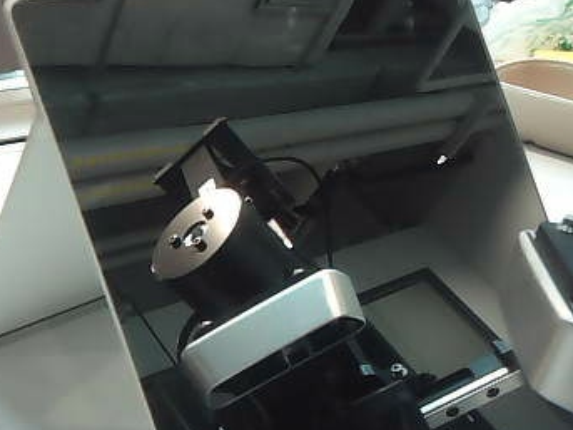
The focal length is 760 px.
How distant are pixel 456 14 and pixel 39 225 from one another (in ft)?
0.628

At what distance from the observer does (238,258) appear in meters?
0.211

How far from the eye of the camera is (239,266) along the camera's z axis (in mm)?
211

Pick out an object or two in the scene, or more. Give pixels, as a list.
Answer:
- mirror (336, 226)

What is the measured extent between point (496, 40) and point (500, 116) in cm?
54.7

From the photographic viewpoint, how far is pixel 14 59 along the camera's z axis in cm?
70.5

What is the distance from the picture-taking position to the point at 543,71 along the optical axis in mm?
718

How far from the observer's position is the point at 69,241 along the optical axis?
12.08 inches

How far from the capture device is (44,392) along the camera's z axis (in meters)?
0.346

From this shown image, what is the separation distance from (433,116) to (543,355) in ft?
0.562

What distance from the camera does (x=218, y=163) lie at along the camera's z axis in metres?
0.247

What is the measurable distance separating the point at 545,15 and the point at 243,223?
70.7 cm

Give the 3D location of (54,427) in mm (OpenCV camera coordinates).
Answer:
(-102, 94, 327)

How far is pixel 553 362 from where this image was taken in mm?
191

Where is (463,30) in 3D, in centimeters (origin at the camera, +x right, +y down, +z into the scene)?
(7.4, -7.8, 33.0)
